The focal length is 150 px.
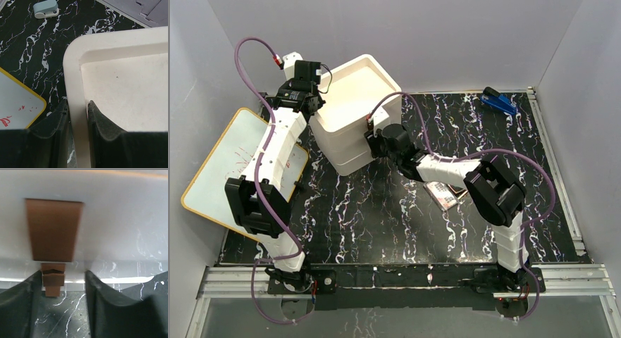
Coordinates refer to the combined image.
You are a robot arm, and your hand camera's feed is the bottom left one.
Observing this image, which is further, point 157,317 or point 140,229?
point 140,229

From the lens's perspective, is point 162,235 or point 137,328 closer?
point 137,328

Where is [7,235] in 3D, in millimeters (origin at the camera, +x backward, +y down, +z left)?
(-72, -9, 38)

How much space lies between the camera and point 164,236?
8.3 centimetres

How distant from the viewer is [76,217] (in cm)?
6.1

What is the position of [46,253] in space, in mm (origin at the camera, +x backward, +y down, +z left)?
(-84, 0, 21)

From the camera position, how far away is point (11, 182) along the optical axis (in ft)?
0.152

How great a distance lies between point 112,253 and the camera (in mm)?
99

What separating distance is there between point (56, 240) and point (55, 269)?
4.9 centimetres

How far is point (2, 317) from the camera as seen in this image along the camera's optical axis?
0.057 meters

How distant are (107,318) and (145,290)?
0.239m

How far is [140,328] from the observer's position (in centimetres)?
4.3

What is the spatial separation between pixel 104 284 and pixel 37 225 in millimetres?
62

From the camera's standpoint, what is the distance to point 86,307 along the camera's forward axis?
0.247m

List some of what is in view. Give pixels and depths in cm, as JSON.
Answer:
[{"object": "brown drawer handle", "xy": [53, 229], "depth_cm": 6.7}]

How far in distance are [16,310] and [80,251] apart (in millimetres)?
48

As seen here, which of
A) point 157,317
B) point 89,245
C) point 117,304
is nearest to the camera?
point 157,317

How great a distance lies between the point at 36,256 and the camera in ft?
0.282
